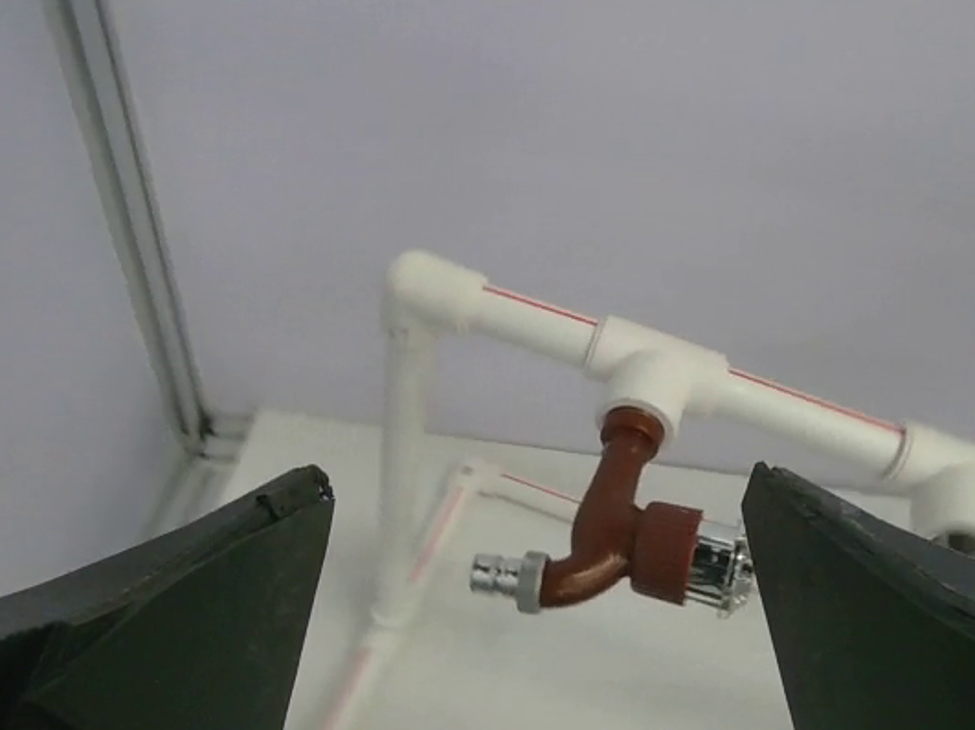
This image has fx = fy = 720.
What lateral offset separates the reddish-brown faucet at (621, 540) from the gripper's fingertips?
Right 3.1 cm.
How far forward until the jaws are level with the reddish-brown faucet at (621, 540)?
Roughly 5.0 cm.
